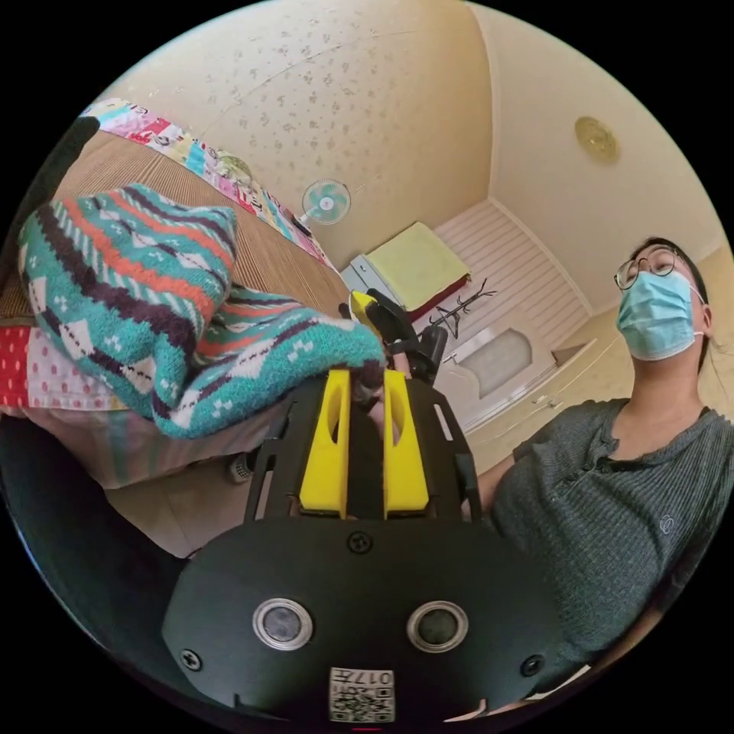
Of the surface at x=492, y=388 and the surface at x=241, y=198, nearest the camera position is the surface at x=241, y=198.
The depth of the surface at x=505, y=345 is 2.62 metres.
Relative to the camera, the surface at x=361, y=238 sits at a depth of 2.53 metres.
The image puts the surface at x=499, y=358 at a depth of 2.64 metres.
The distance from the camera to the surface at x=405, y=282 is 2.69 metres.
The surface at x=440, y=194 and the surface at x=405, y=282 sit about 1.42 metres from each other.
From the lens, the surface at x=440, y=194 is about 2.27 metres away.
